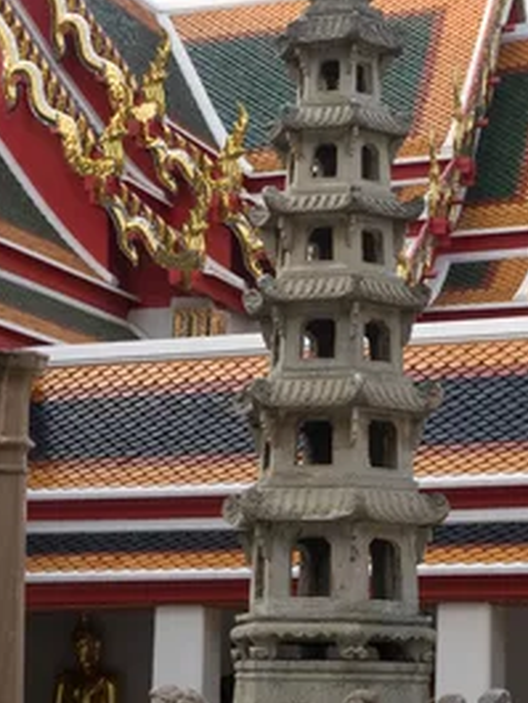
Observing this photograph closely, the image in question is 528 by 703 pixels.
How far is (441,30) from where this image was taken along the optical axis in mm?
21255

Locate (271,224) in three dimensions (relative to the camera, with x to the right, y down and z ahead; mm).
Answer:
(36, -570, 9785)

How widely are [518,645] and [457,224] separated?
17.0 feet

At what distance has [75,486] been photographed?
1431cm

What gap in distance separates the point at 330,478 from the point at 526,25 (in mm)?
13619

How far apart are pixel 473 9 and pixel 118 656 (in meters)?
7.97

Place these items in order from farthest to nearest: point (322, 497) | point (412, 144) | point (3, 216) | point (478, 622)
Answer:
point (412, 144) → point (3, 216) → point (478, 622) → point (322, 497)

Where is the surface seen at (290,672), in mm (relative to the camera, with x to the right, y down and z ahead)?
(111, 1340, 9059)

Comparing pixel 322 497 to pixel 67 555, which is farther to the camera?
pixel 67 555

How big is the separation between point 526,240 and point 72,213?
4.51 m

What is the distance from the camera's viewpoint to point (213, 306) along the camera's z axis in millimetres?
17825

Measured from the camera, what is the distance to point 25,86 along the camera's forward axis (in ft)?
56.9

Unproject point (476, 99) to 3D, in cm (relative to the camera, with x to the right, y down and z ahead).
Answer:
(196, -232, 2018)

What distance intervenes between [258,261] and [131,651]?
145 inches

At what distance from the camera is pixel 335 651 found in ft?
29.8

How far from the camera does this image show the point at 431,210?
18.8m

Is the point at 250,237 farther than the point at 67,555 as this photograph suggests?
Yes

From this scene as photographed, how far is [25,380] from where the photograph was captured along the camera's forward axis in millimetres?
6350

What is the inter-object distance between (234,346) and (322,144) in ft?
16.5

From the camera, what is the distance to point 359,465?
932cm

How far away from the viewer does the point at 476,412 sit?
13947 mm

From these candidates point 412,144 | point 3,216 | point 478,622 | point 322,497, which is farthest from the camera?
point 412,144

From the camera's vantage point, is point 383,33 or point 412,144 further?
point 412,144
